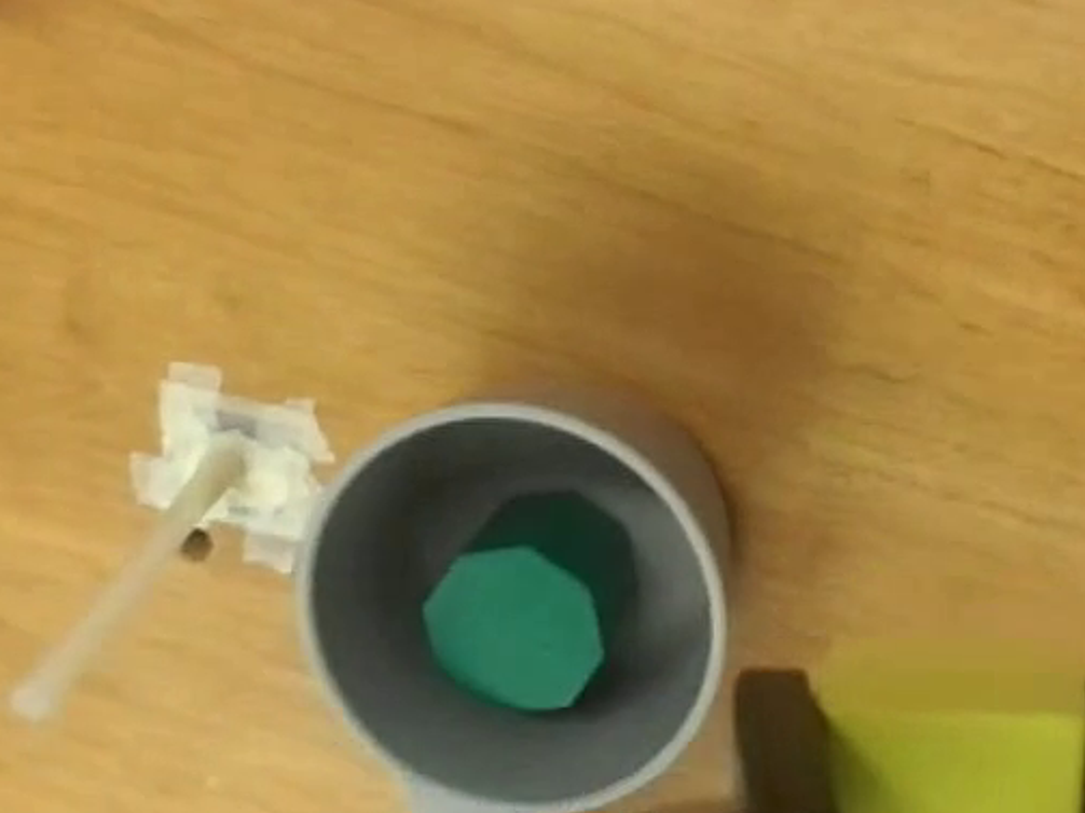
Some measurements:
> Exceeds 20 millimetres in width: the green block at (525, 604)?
yes
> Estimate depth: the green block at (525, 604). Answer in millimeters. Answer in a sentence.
The camera is separated from the green block at (525, 604) by 323 millimetres.
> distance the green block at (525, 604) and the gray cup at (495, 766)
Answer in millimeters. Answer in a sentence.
The straight-line distance between the green block at (525, 604) and the gray cup at (495, 766) is 35 millimetres.
